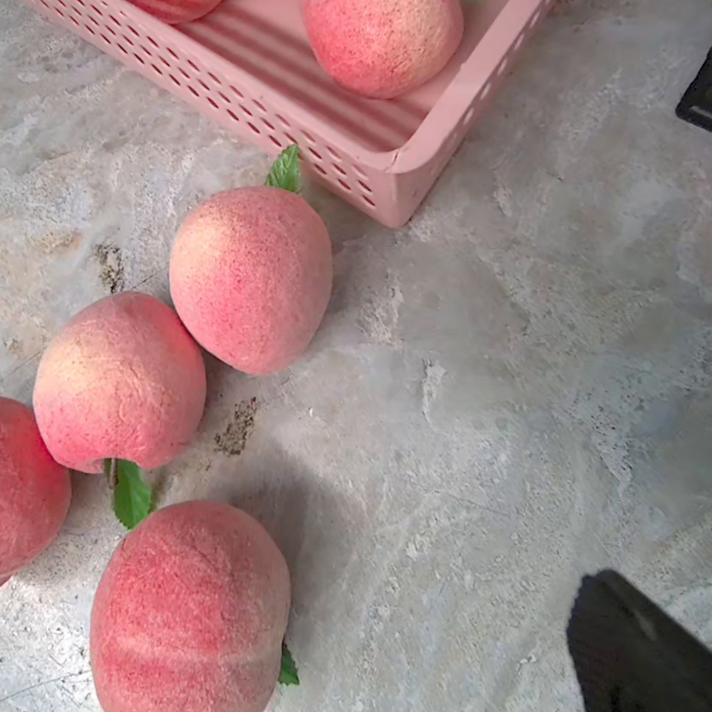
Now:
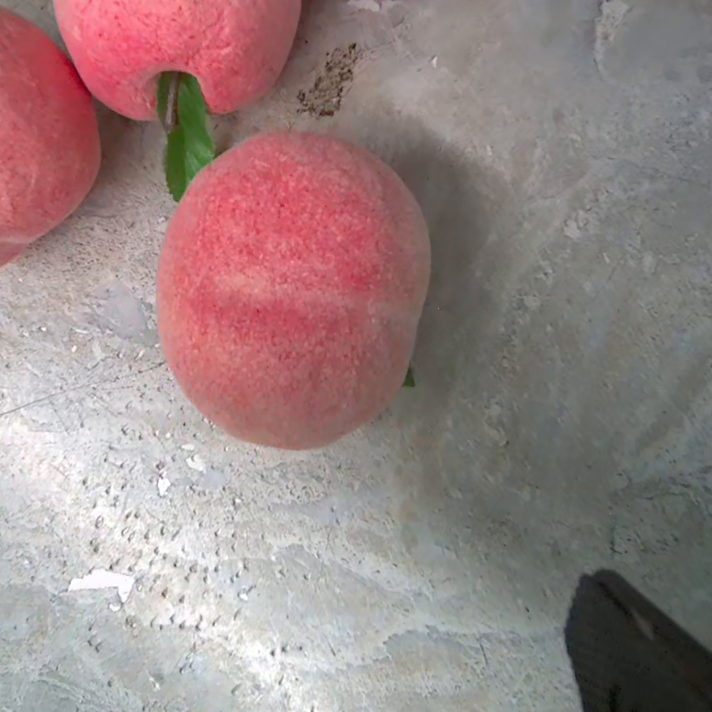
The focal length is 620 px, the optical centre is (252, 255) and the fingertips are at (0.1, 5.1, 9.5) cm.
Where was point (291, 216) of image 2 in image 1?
[164, 595]
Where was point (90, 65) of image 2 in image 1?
[55, 453]
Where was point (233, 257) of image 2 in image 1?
[128, 625]
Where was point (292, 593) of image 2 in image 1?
out of view
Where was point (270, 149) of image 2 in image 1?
[158, 537]
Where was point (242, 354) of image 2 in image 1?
[132, 698]
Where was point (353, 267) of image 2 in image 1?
[204, 633]
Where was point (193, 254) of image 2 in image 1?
[106, 617]
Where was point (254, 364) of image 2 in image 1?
[139, 706]
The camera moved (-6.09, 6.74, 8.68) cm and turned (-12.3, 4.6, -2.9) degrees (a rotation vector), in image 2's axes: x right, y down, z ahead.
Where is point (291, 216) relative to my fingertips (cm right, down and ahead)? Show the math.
Same point in image 1: (164, 595)
Lens distortion: small, but non-square pixels can throw off triangulation
Estimated depth ~ 14.1 cm
Right of the camera = (x - centre x) * depth / focal length = (291 - 252) * 14.1 / 620 = 0.9 cm
Down from the camera = (y - centre y) * depth / focal length = (216 - 255) * 14.1 / 620 = -0.9 cm
From the fingertips = (right, down, depth) - fingertips = (0.9, -0.9, 14.1) - (0.1, 5.1, 9.5) = (0.8, -6.0, 4.6) cm
Between the fingers? no
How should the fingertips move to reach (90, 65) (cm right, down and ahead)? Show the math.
Same point in image 1: (55, 453)
Lens distortion: small, but non-square pixels can throw off triangulation
Estimated depth ~ 18.0 cm
Right of the camera ~ -4.7 cm
Down from the camera ~ -5.1 cm
From the fingertips = (right, down, depth) - fingertips = (-4.7, -5.1, 18.0) - (0.1, 5.1, 9.5) = (-4.8, -10.2, 8.5) cm
Between the fingers? no
